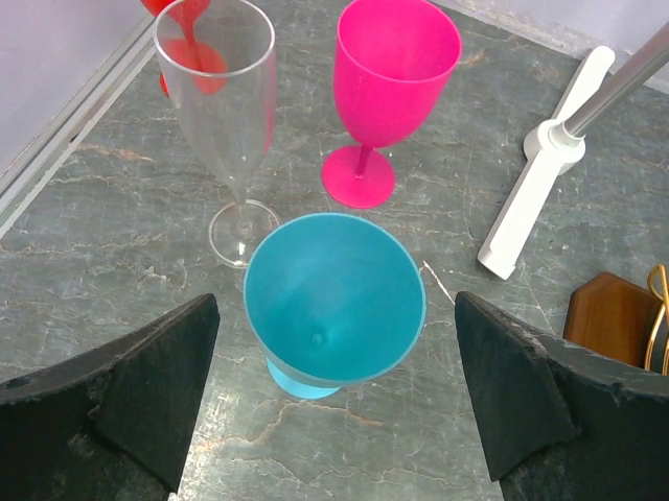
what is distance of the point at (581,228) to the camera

about 42.6cm

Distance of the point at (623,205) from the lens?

about 44.6cm

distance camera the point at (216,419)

about 30.7cm

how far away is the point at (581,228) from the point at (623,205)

about 6.8cm

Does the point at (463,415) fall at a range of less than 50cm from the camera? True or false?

true

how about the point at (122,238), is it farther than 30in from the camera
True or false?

false

